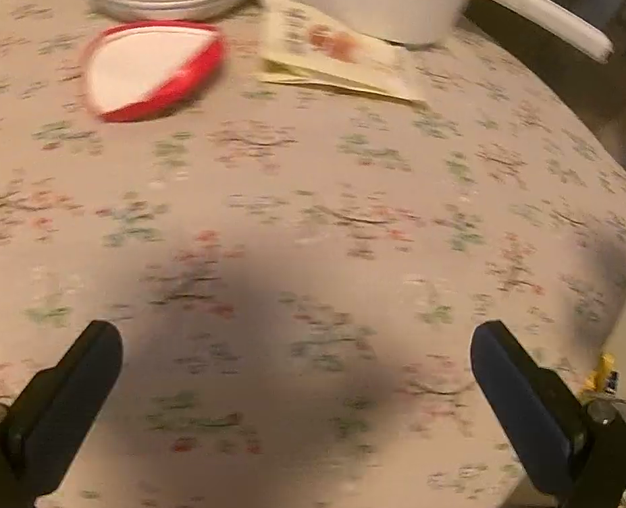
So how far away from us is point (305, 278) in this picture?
Approximately 23.4 centimetres
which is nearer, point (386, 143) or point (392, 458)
Point (392, 458)
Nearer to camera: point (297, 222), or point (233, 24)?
Point (297, 222)
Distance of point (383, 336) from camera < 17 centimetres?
No
